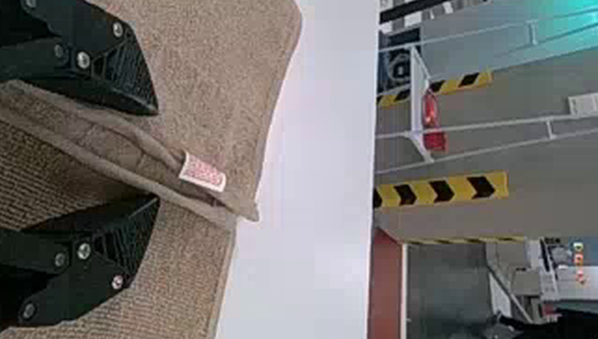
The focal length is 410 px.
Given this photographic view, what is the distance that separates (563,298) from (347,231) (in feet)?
46.51

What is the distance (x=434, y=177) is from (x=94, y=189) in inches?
80.90

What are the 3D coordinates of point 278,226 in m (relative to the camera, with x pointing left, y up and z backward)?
(0.016, -0.044, -0.315)

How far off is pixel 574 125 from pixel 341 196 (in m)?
1.90

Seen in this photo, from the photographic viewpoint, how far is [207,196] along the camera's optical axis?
0.25 meters

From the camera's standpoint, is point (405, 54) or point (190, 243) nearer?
point (190, 243)

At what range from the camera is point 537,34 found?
2.13m

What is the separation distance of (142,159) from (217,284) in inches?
3.60

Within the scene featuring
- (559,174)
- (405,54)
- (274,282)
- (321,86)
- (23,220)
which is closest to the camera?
(23,220)

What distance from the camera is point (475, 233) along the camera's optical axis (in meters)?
2.50

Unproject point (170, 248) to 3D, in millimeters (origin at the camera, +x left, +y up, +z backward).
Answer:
(73, -45, -231)

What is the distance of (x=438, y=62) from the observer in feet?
7.89

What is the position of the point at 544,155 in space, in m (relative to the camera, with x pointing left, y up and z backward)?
(-1.129, 0.065, -1.847)

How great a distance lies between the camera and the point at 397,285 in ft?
9.46

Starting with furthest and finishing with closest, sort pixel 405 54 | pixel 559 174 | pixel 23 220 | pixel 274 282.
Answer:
pixel 405 54, pixel 559 174, pixel 274 282, pixel 23 220

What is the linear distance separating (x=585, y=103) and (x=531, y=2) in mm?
782

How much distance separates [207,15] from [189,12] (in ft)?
0.06

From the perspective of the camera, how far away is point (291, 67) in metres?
0.37

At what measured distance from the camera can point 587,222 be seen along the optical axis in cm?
212.8

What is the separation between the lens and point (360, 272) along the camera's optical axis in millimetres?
415

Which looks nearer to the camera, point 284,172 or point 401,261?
point 284,172

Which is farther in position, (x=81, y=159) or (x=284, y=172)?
(x=284, y=172)

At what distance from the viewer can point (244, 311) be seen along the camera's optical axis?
0.885ft
